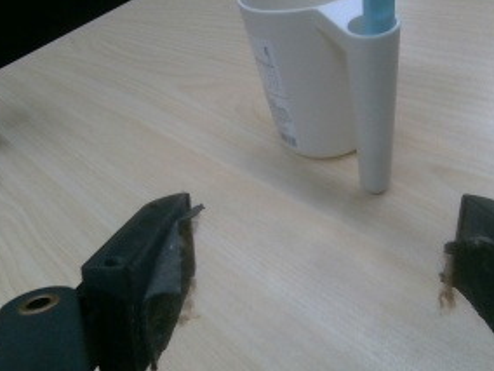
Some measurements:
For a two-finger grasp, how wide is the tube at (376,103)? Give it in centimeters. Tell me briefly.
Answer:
Measured across, the tube at (376,103) comes to 1.8 centimeters.
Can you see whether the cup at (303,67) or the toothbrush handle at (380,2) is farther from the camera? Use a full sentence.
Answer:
Between the cup at (303,67) and the toothbrush handle at (380,2), the object deeper in the scene is the cup.
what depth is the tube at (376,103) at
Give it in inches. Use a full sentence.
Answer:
The tube at (376,103) has a depth from the camera of 6.6 inches.
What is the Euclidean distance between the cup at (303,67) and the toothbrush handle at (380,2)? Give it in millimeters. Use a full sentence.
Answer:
The vector from the cup at (303,67) to the toothbrush handle at (380,2) has a length of 61 millimeters.
